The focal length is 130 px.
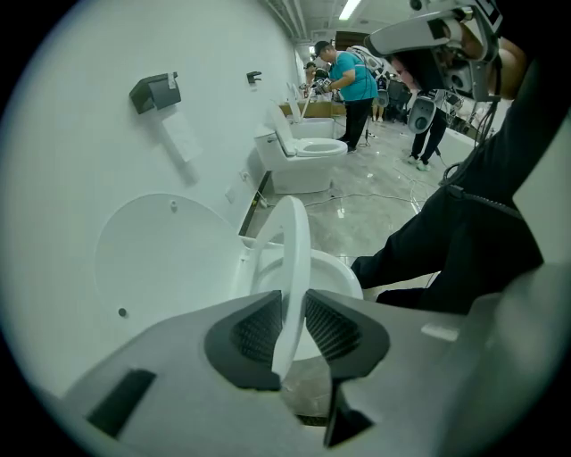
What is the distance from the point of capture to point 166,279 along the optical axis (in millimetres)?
223

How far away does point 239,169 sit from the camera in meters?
0.978

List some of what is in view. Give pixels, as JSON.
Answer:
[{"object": "toilet seat", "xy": [293, 260]}]

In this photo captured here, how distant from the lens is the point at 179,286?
0.817 feet

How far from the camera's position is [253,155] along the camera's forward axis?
1.178 metres

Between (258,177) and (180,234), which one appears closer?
(180,234)

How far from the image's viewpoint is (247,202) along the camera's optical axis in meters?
1.137

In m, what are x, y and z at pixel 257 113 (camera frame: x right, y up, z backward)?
(-0.320, 1.179, -1.131)

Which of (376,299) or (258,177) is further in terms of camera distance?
(258,177)

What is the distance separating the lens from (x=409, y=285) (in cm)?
67.6

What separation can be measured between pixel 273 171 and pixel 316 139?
0.507 metres

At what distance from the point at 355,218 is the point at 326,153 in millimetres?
551

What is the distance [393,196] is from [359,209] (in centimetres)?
40.6

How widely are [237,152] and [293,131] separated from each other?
42.82 inches

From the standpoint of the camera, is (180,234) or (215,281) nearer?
(180,234)

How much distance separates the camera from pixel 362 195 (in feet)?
3.742

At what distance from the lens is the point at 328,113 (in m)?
1.524

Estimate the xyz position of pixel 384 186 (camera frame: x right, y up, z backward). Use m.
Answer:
(0.956, 0.407, -1.153)
